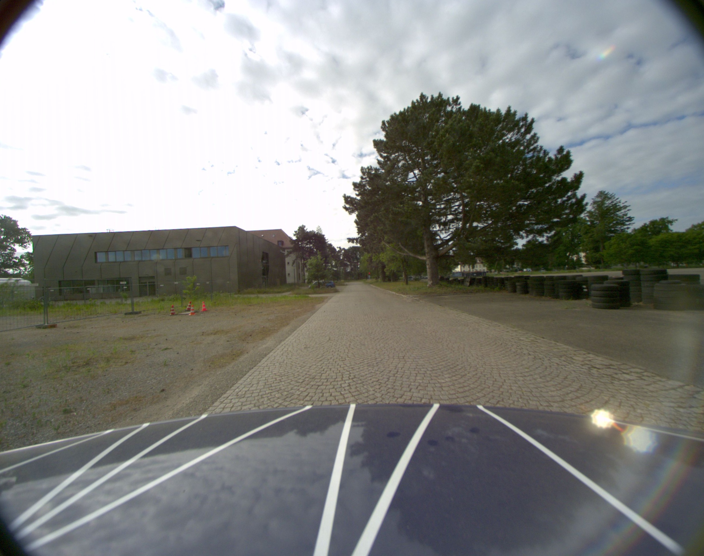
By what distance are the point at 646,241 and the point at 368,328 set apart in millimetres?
109671

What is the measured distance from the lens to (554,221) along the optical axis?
52.3 feet

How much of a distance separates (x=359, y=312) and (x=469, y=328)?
573cm

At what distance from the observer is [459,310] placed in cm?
1077

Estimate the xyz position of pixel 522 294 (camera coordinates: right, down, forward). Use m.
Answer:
(10.77, 0.87, 15.75)

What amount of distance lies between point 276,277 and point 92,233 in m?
29.1

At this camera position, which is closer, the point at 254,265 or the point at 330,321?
the point at 330,321

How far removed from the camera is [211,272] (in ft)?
122

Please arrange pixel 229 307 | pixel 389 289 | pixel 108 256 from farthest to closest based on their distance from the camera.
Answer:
pixel 108 256, pixel 389 289, pixel 229 307

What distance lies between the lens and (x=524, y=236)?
1858 cm

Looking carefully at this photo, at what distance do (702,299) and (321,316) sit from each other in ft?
41.3

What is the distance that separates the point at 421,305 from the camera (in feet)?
44.2

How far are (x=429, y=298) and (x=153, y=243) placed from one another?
40.9m

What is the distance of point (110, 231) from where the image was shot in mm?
36640

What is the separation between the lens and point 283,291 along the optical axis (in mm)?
33405

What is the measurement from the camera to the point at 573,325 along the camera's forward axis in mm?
6870

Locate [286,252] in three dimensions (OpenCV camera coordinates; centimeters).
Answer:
(-2044, -872, 7594)

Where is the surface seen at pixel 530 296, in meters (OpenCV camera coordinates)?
(10.72, 0.95, 15.00)

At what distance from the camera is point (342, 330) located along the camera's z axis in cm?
807

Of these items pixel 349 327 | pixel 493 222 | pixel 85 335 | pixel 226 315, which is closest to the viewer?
pixel 349 327

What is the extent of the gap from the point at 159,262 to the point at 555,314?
45.8 metres

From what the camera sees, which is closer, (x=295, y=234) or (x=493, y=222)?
(x=493, y=222)

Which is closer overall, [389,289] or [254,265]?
[389,289]
